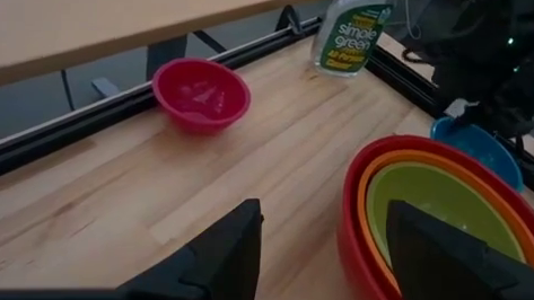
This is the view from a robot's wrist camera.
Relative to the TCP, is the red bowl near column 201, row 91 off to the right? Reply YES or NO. NO
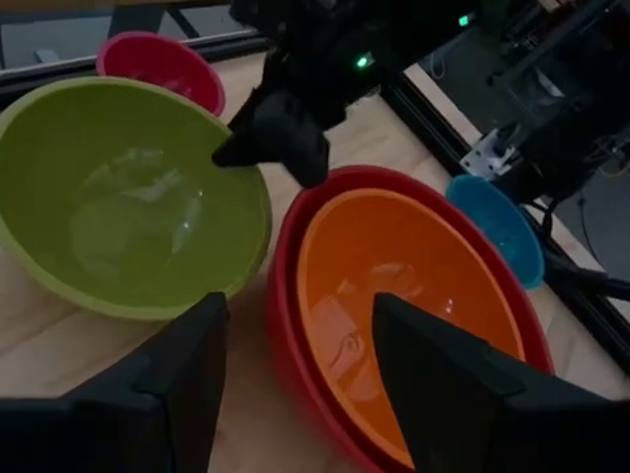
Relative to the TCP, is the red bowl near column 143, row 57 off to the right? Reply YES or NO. NO
